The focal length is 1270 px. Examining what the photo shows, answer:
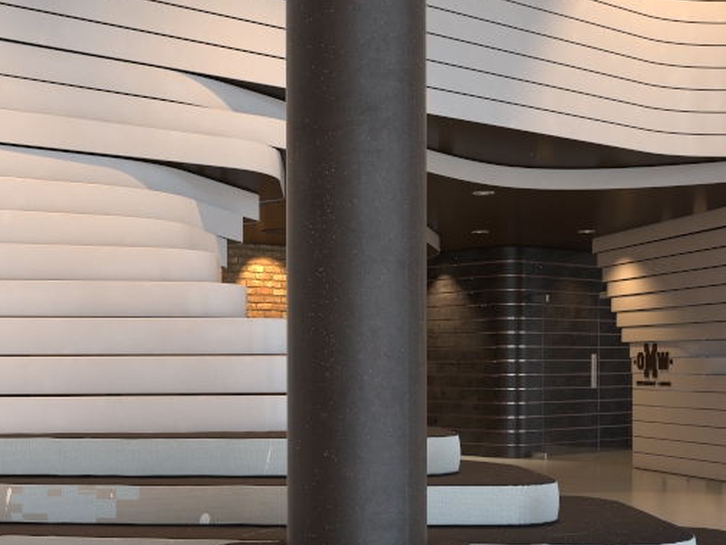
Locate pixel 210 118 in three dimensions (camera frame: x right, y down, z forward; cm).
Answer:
(-88, -88, 737)

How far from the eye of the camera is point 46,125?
6548mm

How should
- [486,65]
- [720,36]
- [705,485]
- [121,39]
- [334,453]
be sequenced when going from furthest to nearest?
[705,485], [720,36], [486,65], [121,39], [334,453]

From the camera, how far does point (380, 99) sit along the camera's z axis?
10.8ft

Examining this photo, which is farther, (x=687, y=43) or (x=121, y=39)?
(x=687, y=43)

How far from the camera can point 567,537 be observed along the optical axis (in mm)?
4851

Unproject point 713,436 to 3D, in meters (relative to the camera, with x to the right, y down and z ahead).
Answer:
(3.59, 1.70, 13.25)

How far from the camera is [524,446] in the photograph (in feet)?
53.3

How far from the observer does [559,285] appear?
1613cm

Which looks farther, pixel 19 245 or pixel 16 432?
pixel 19 245

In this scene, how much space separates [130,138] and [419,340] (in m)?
3.92

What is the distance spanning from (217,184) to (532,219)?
624 centimetres

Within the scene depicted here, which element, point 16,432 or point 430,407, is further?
point 430,407

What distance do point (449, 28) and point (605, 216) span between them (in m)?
4.96

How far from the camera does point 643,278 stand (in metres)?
14.5

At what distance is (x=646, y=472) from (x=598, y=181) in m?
4.38

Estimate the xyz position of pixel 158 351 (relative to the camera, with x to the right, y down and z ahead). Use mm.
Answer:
(-949, 367, 5834)

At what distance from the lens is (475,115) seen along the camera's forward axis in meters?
8.96

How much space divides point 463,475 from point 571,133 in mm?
4763

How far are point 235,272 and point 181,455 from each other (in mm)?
8540

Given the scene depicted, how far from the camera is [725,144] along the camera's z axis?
10655mm

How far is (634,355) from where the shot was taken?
48.5ft

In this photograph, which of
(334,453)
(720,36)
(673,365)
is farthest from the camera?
(673,365)
